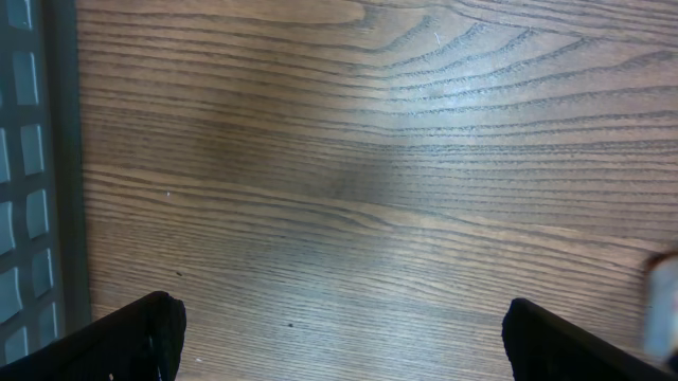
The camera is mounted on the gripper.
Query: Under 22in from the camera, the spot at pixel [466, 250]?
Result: Yep
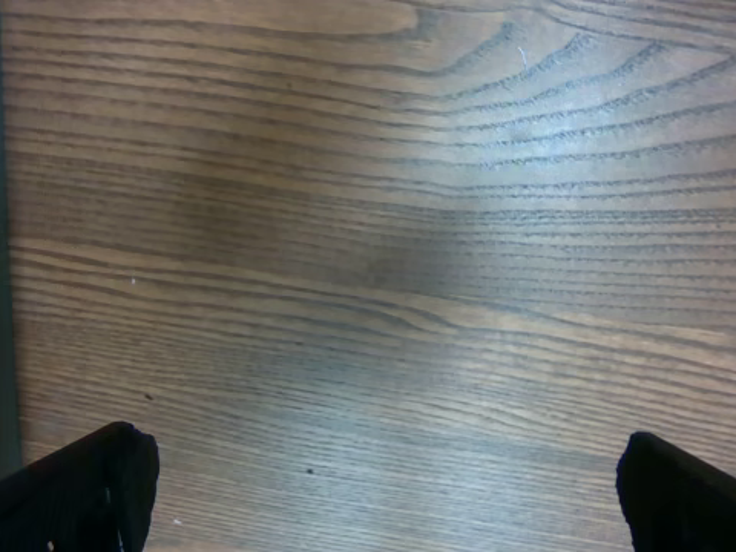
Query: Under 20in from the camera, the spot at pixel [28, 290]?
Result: Yep
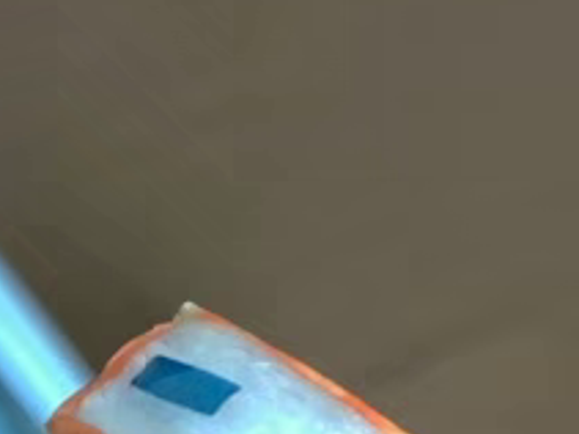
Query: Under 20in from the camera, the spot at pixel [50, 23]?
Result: Yep
